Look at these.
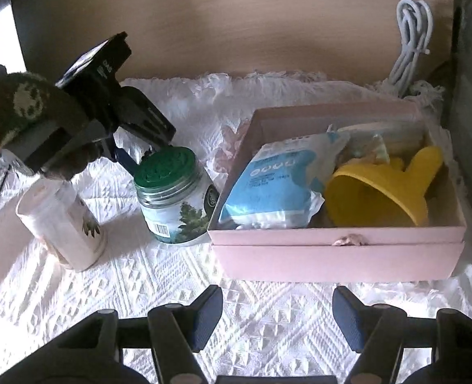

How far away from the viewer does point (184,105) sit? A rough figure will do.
Roughly 418mm
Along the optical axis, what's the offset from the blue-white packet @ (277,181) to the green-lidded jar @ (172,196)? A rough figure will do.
Roughly 53mm
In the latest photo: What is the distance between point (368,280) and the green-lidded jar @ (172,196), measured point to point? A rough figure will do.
Roughly 182mm
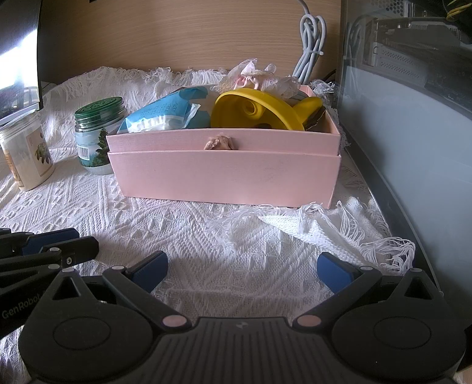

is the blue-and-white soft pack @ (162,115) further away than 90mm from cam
Yes
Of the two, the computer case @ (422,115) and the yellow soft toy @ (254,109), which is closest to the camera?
The computer case
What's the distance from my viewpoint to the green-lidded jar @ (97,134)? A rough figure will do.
Roughly 219mm
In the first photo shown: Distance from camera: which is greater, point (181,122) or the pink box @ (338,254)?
Point (181,122)
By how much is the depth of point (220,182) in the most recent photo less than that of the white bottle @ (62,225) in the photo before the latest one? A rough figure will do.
101mm
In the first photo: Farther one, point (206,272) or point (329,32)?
Point (329,32)
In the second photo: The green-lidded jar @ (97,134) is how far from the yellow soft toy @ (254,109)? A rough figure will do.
Roughly 176mm
